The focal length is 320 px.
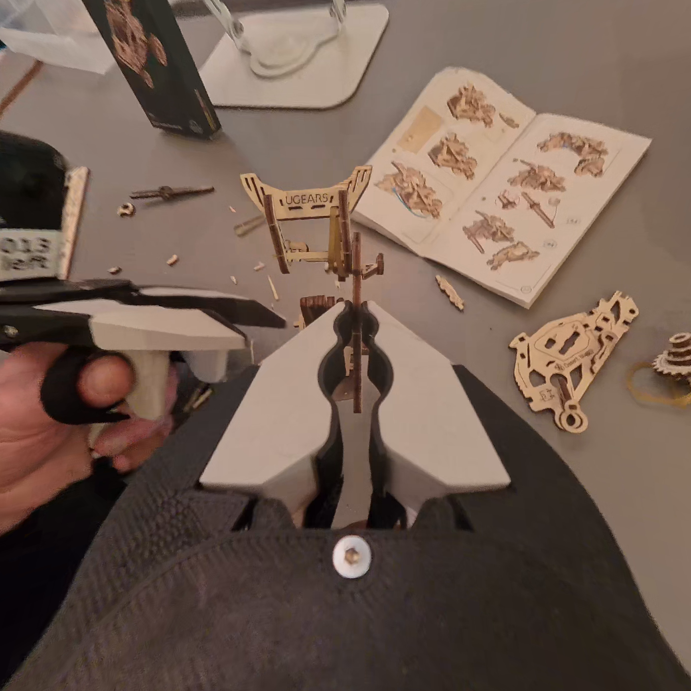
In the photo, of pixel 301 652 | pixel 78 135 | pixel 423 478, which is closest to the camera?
pixel 301 652

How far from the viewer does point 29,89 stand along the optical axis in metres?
0.519

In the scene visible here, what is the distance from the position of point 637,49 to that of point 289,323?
0.378m

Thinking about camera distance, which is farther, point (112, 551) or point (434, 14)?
point (434, 14)

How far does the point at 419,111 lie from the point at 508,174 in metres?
0.094

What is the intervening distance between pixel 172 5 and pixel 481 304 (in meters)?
0.691

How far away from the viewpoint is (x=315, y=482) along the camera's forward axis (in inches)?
2.84

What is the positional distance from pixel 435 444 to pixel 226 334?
10.8cm

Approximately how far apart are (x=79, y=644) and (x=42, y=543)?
0.299m

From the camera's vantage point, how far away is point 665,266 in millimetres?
200

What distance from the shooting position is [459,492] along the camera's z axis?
0.063 m

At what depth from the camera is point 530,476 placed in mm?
65

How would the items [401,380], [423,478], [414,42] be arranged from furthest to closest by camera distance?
1. [414,42]
2. [401,380]
3. [423,478]

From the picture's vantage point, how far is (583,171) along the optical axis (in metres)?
0.227

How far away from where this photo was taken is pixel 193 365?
21.4cm

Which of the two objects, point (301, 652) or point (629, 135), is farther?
point (629, 135)

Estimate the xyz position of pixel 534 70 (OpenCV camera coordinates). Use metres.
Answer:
(0.174, -0.251, 0.280)

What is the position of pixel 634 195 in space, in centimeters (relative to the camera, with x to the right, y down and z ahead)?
(20.8, -10.7, 22.0)

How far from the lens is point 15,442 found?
16.9cm

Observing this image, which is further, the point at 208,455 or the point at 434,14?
the point at 434,14

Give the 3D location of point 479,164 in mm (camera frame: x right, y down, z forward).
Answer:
(112, -149, 257)

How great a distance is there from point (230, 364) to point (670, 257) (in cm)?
31.7

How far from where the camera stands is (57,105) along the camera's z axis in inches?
18.91
